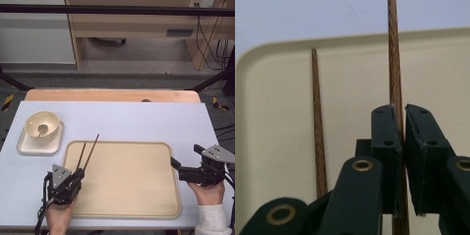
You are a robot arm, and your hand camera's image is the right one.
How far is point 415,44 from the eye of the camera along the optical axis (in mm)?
254

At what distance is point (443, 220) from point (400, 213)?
0.01 m

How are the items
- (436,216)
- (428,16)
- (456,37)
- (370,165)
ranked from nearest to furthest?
1. (370,165)
2. (436,216)
3. (456,37)
4. (428,16)

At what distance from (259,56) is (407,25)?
16.7 cm

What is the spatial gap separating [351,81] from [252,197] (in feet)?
0.37

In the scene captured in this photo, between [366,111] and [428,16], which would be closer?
[366,111]

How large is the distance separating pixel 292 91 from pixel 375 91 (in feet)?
0.21

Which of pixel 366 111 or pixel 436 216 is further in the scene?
pixel 366 111

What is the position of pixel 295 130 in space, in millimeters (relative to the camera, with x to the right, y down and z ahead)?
(-39, 8, 173)

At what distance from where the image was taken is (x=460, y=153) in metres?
0.17

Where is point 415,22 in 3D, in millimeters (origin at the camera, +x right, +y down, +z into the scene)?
(76, -114, 290)

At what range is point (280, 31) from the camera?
0.26 meters

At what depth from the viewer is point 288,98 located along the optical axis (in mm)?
192

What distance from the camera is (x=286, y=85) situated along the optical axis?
0.20 m

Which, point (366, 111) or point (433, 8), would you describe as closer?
point (366, 111)

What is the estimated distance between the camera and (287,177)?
0.494 feet

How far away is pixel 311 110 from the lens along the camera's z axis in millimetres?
186

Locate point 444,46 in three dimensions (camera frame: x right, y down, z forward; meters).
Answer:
(0.098, -0.076, 0.256)

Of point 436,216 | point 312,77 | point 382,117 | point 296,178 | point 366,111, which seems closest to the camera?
point 382,117

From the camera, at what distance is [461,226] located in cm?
6.4

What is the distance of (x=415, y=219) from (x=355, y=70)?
0.14 m

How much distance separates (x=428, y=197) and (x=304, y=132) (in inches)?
4.42

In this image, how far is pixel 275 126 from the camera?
17.4cm
